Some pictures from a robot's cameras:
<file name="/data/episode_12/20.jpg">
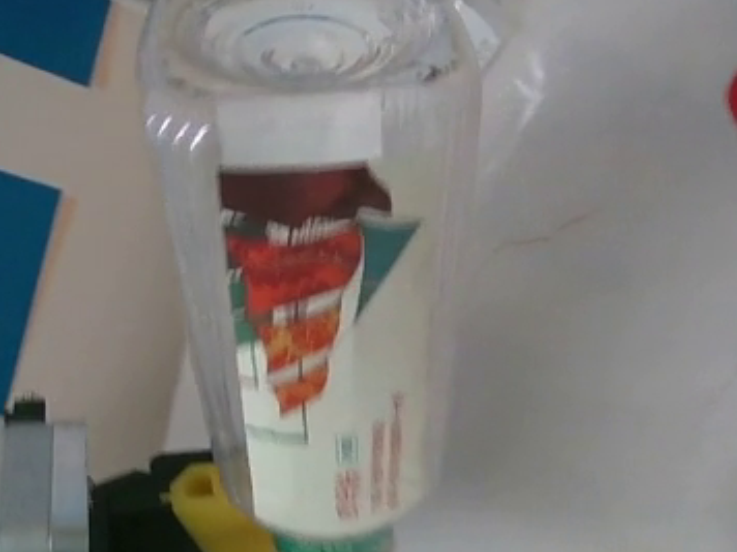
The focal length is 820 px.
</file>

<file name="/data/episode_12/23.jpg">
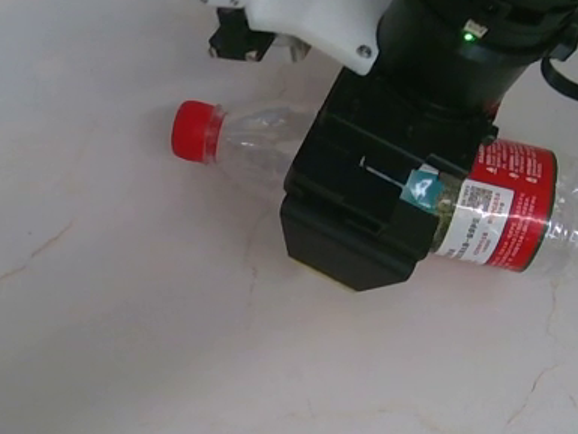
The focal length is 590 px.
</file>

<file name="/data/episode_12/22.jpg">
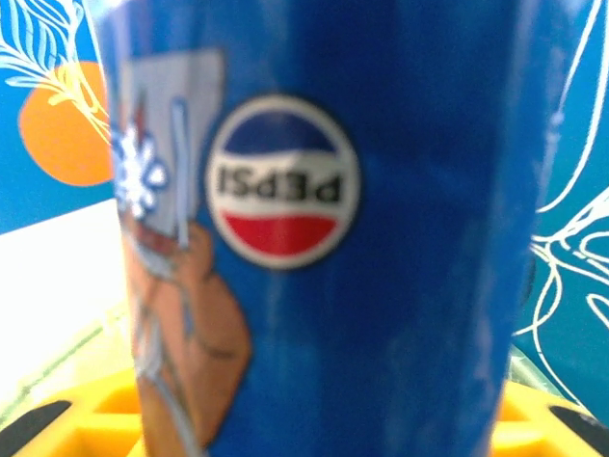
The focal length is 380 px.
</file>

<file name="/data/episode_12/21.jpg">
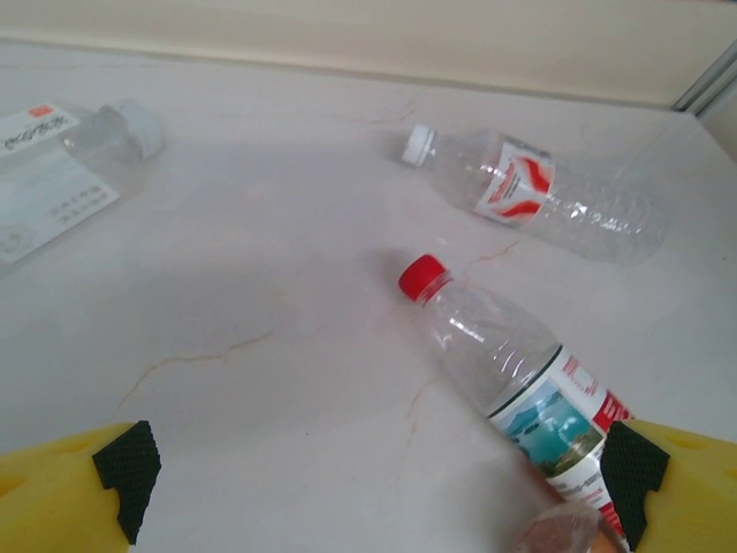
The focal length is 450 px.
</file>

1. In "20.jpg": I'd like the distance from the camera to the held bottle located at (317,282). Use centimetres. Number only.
14.6
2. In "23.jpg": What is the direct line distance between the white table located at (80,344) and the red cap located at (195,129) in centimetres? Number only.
12.6
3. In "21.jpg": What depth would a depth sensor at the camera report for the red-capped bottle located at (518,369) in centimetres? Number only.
26.4
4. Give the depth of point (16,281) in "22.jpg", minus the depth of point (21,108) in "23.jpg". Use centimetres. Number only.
16.0
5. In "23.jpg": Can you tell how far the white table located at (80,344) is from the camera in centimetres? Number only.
29.6
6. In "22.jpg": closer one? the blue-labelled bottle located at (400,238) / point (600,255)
blue-labelled bottle located at (400,238)
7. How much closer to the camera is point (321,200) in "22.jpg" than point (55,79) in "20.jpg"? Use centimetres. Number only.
74.5
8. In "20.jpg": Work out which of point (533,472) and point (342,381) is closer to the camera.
point (342,381)
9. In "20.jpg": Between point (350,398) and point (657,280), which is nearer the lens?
point (350,398)
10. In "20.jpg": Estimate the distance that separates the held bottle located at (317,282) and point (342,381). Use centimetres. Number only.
2.8
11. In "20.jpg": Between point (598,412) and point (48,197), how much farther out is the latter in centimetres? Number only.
42.9
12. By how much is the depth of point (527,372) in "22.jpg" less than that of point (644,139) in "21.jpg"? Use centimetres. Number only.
37.7
